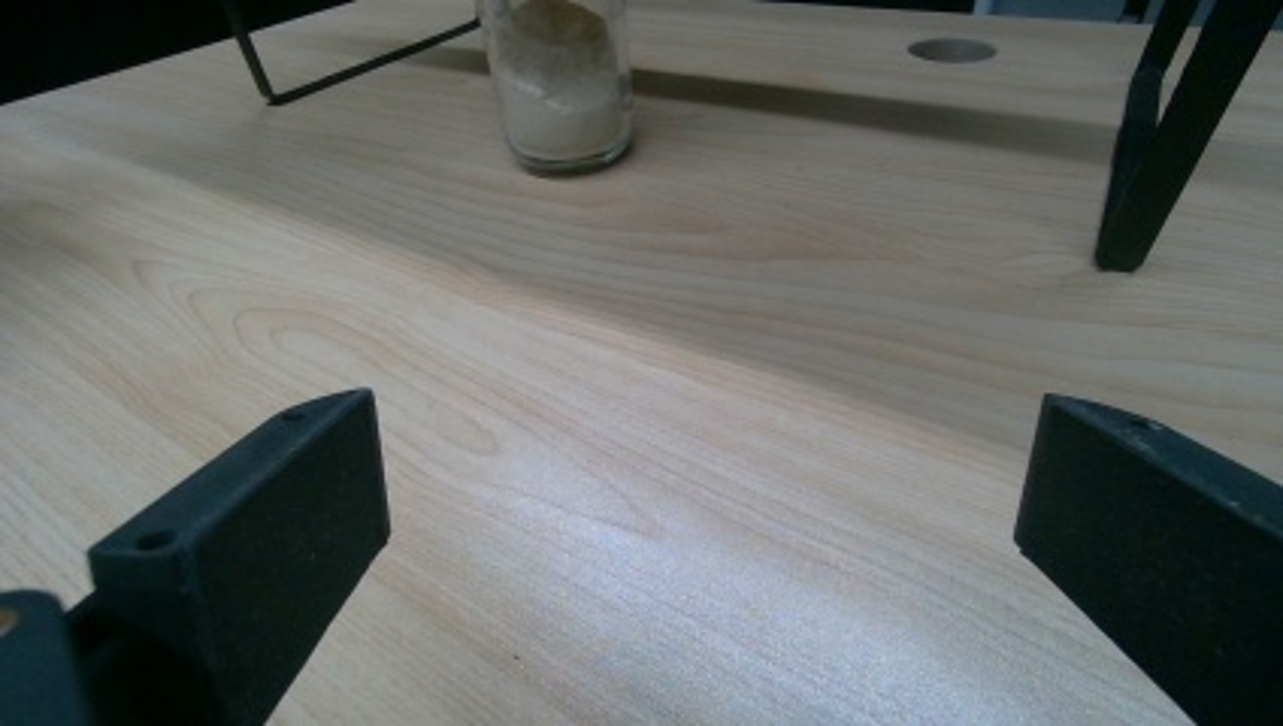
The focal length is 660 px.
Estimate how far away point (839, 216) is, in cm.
31.3
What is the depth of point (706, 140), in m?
0.388
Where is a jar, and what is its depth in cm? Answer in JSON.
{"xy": [561, 83], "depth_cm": 33.2}
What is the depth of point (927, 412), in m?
0.214
